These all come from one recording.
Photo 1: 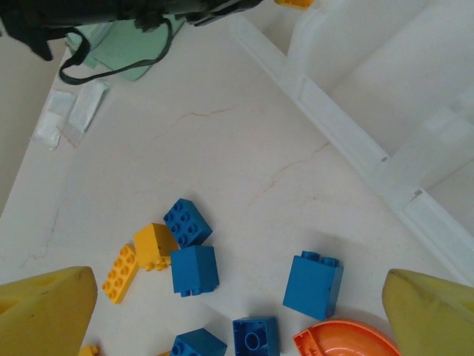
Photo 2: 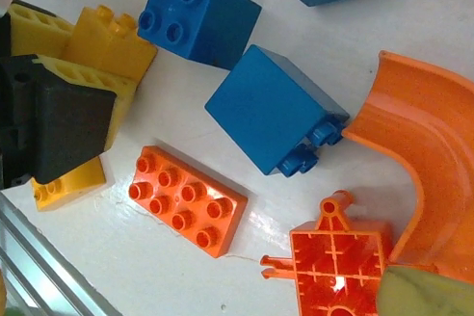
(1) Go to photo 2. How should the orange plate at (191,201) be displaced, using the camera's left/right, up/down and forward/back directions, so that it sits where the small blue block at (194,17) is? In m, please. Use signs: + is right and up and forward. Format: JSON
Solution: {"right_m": 0.00, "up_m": 0.08, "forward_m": -0.03}
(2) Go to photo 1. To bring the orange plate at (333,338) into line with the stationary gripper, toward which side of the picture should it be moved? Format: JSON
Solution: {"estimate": "left"}
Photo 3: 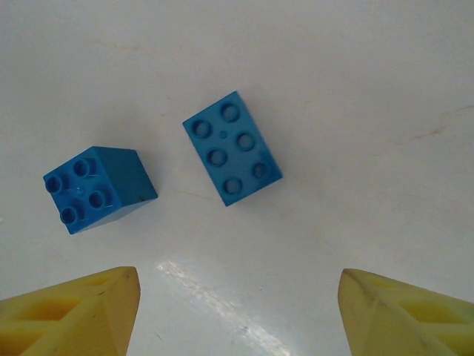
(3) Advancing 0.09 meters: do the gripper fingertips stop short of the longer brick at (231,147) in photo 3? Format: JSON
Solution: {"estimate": false}
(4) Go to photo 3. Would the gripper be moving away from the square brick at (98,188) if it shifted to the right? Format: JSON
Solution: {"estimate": true}
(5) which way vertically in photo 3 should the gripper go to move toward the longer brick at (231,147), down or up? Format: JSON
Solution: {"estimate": "up"}
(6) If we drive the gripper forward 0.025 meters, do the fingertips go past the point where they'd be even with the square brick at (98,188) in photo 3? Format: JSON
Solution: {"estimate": false}
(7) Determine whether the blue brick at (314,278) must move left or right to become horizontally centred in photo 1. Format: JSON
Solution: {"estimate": "left"}
